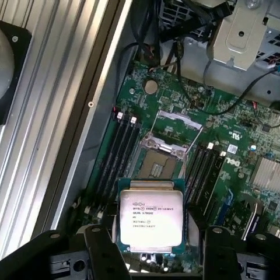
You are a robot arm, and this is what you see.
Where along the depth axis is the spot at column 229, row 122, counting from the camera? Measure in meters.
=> 0.341 m
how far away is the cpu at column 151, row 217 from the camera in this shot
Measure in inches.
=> 5.5 in
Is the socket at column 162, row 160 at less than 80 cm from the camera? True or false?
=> True
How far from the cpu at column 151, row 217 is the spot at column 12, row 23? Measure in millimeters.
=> 385 mm
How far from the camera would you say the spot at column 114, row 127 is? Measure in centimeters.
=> 34.3 cm
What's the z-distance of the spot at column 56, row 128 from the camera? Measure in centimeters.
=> 37.2 cm
